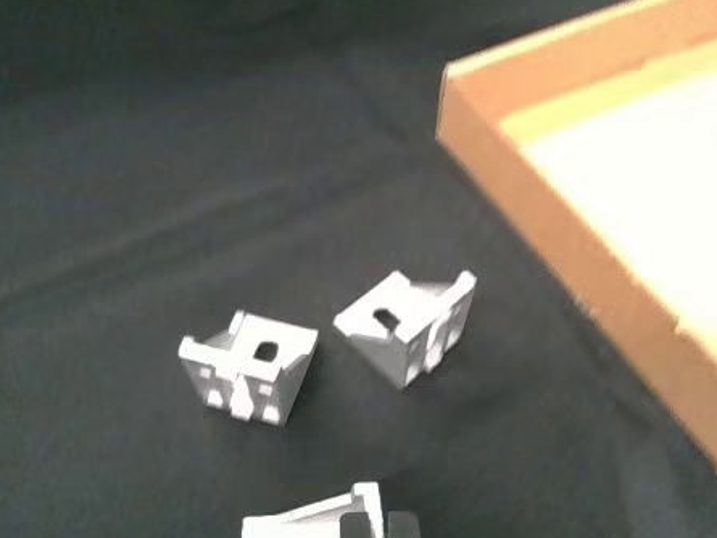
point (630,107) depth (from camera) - 13.4 in
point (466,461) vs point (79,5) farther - Point (79,5)
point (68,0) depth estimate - 15.3 in
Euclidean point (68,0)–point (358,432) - 12.9 in
